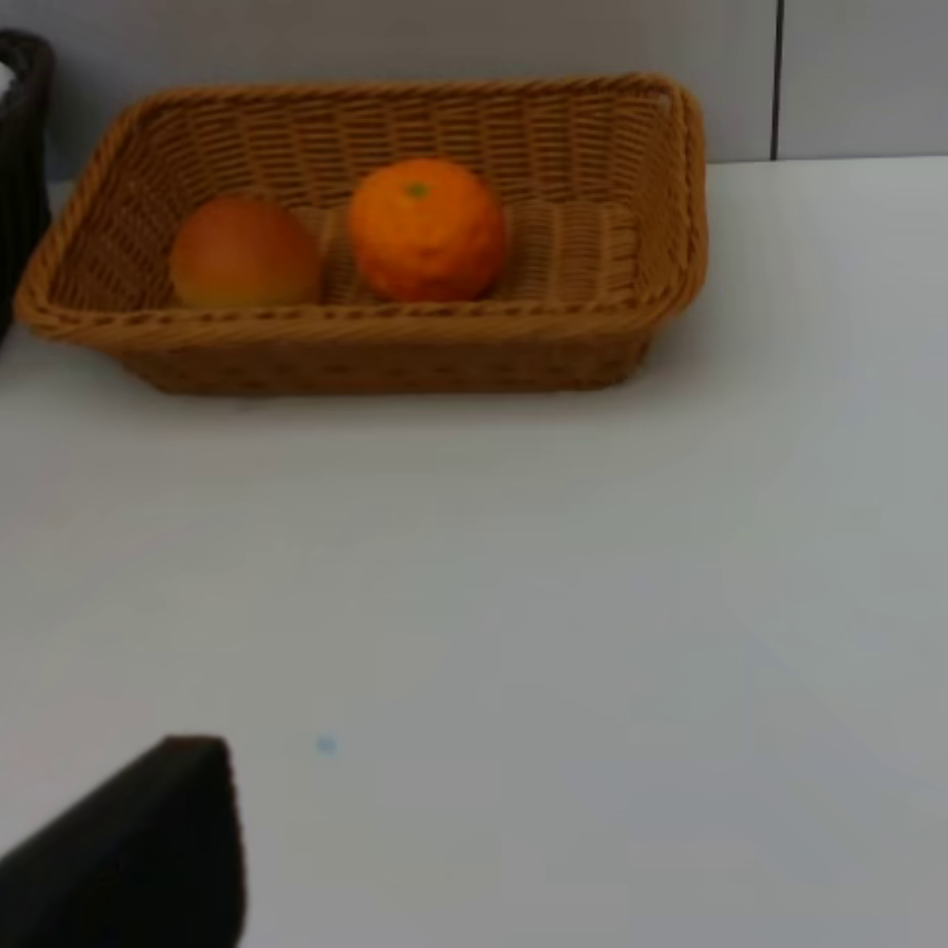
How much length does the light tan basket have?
Best guess, 304 millimeters.

